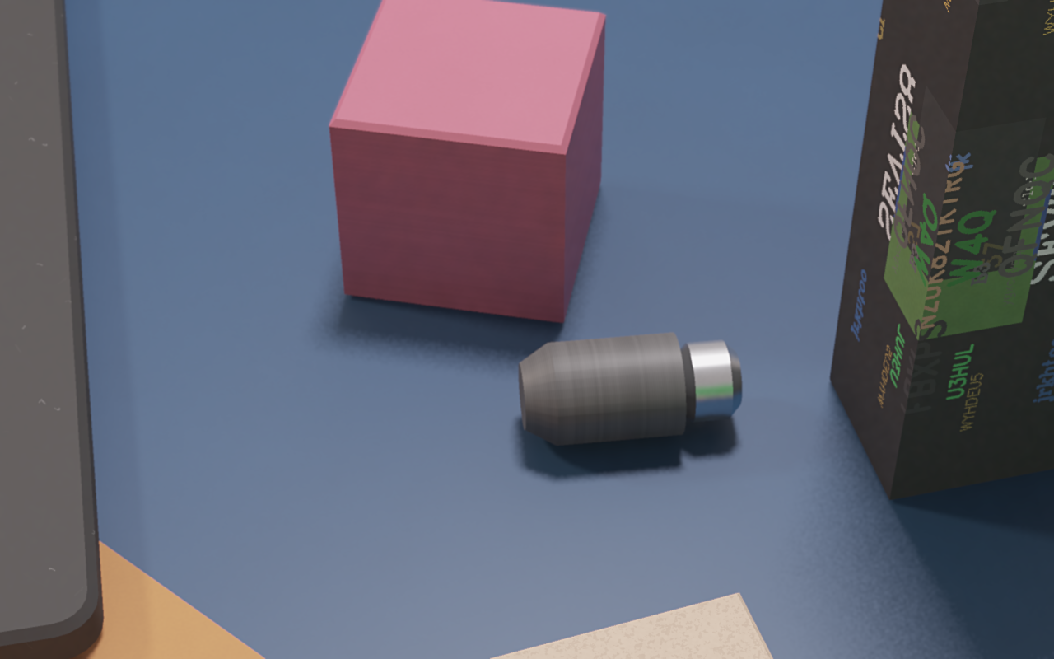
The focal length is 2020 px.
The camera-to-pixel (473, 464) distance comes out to 46.4 cm.
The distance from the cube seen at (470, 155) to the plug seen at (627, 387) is 6.5 cm.
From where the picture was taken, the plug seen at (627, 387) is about 45.3 cm away.
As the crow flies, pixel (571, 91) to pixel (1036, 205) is 12.1 cm.
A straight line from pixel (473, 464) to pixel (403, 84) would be 9.1 cm long.
